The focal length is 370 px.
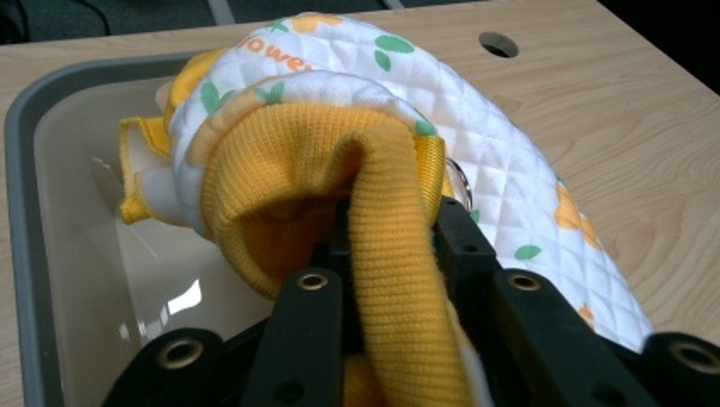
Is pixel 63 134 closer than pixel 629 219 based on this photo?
Yes

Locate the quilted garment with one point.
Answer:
(510, 204)

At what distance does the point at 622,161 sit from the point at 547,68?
13.6cm

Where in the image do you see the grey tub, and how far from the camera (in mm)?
[51,211], 147 mm

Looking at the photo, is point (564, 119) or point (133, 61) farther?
point (564, 119)

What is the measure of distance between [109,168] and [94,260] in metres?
0.059

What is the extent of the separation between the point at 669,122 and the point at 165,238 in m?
0.508

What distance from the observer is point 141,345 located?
0.620ft

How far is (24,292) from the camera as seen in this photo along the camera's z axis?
114mm

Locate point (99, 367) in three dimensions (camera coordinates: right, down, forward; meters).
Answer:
(-0.100, 0.062, 0.140)

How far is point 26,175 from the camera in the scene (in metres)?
0.140

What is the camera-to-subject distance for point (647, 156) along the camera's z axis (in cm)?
36.4

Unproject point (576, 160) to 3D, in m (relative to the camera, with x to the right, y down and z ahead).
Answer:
(0.201, -0.041, 0.342)

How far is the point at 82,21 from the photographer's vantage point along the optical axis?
1199mm

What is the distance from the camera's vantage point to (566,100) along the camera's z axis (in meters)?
0.390

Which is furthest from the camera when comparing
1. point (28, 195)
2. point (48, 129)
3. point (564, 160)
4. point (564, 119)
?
point (564, 119)

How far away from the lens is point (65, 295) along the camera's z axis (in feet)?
0.440

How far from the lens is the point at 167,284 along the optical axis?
207mm

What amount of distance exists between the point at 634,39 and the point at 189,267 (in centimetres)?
61.0
